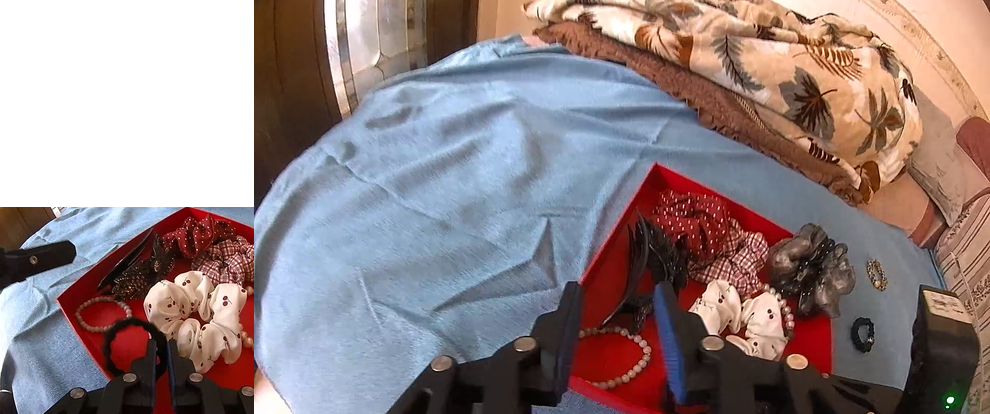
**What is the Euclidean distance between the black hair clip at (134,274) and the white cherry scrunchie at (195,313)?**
0.070 m

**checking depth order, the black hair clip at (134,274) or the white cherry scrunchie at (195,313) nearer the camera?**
the white cherry scrunchie

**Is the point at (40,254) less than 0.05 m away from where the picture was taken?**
no

